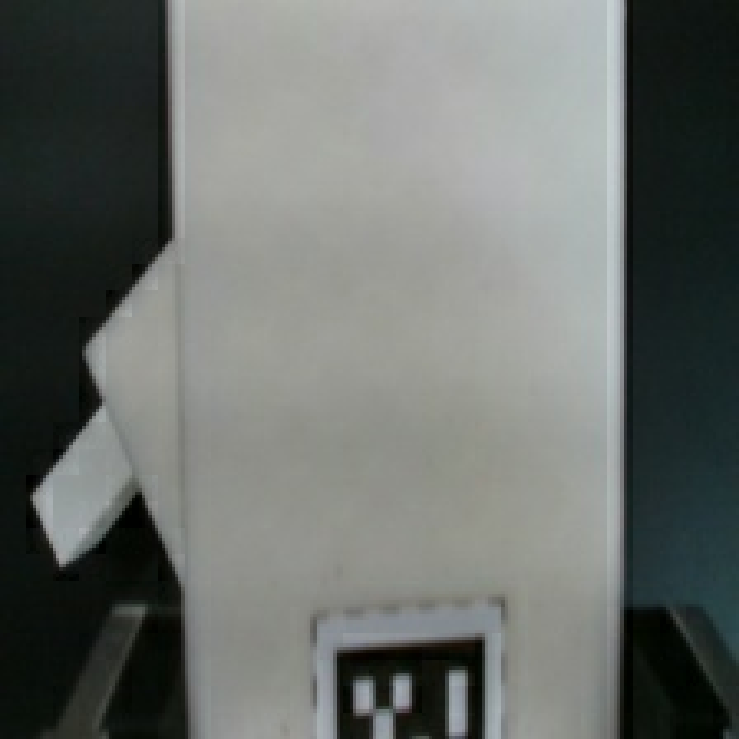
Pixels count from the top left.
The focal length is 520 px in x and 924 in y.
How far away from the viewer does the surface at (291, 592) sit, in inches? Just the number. 2.5
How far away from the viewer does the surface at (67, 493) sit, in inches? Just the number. 7.9
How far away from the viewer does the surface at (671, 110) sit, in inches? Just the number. 9.3
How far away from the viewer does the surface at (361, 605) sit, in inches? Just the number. 2.5
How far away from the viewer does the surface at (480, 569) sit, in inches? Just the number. 2.5
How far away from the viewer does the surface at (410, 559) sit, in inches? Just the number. 2.5
